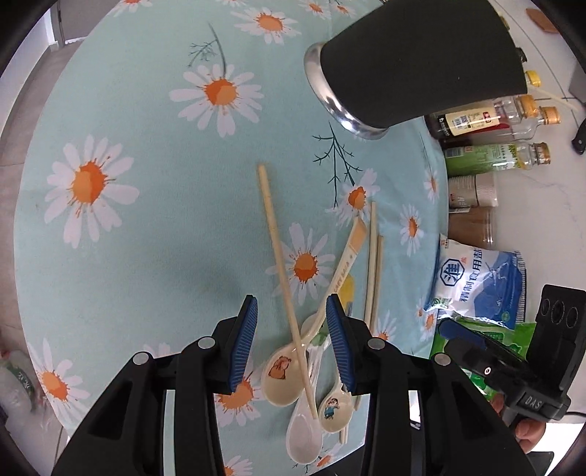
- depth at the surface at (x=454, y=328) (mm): 160
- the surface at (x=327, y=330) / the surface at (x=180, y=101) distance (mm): 188
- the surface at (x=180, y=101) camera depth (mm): 104
